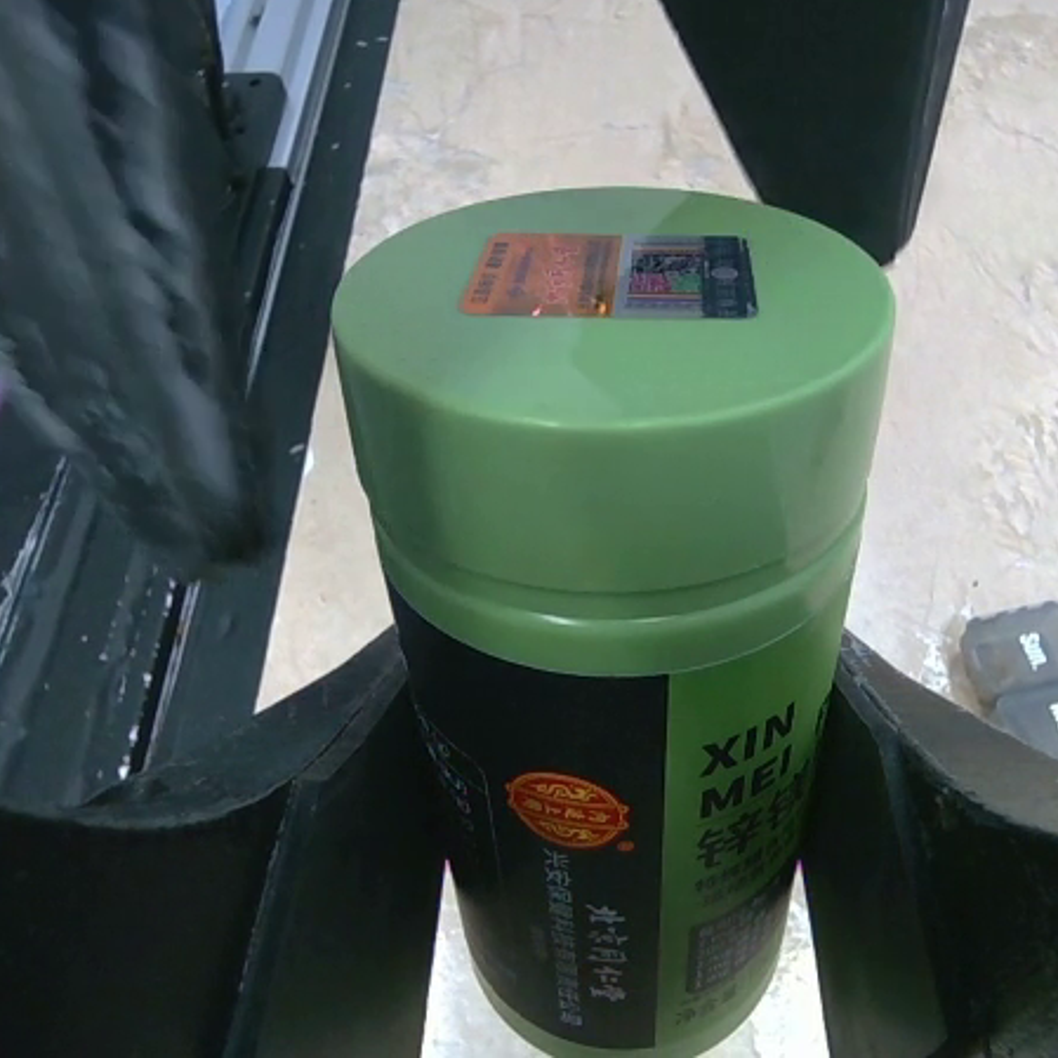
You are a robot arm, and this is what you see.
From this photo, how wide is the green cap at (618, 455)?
Close to 43 mm.
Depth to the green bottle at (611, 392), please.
It's about 66 mm away.
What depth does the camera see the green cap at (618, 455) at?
About 64 mm.
